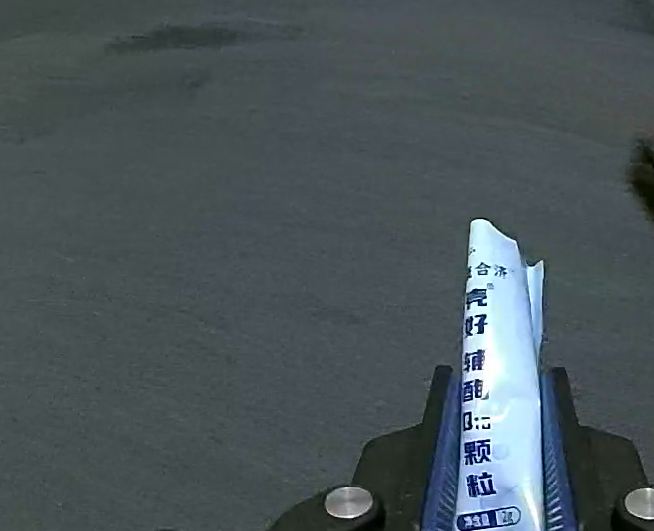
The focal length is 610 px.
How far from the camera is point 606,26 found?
320 mm

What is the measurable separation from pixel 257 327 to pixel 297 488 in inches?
1.98

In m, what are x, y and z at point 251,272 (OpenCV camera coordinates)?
(-0.024, 0.002, 0.190)

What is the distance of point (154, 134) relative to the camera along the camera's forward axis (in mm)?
245

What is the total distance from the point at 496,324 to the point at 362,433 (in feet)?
0.165

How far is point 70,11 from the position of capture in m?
0.377

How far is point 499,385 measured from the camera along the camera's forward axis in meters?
0.108

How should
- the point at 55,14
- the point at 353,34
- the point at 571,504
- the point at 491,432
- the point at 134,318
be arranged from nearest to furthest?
1. the point at 571,504
2. the point at 491,432
3. the point at 134,318
4. the point at 353,34
5. the point at 55,14

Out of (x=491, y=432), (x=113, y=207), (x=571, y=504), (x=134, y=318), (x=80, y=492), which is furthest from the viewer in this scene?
(x=113, y=207)

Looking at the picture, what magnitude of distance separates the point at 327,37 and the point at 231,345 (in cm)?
17.0

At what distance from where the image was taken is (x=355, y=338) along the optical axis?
169 mm

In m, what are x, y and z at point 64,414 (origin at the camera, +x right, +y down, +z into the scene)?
(-0.079, 0.043, 0.164)

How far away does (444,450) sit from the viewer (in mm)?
93

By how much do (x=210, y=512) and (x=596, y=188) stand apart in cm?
15.9

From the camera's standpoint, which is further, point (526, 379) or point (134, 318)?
point (134, 318)

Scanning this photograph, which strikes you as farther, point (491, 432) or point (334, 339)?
point (334, 339)

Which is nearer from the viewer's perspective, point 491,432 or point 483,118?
point 491,432

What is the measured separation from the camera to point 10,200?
0.232 meters

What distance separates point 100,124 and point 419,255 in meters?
0.162

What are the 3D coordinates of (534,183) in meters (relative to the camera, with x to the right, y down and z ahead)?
(0.070, -0.028, 0.199)

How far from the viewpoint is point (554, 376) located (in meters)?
0.108

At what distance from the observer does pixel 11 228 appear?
0.221 m
